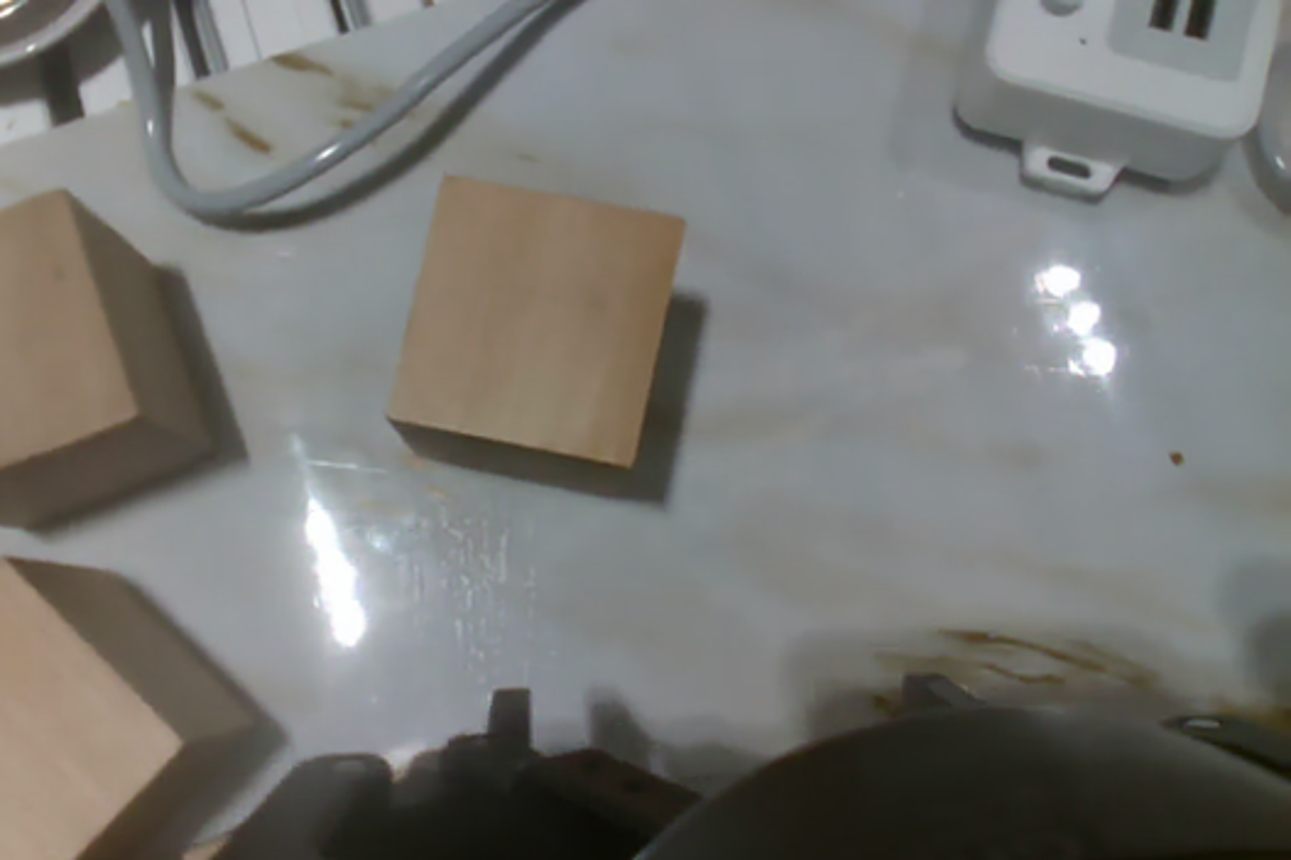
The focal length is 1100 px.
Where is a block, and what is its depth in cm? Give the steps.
Position in the image: (547, 278)
Edges: (511, 441), (562, 196)
Span in pixels = sqrt((562 - 511)^2 + (441 - 196)^2) = 250 px
True span ≈ 5.9 cm
Distance from the camera = focal length * true span / span in pixels = 1100 * 5.9 / 250 = 26.0 cm
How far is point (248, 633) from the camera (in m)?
0.302
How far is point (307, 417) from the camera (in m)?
0.311
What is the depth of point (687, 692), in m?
0.295
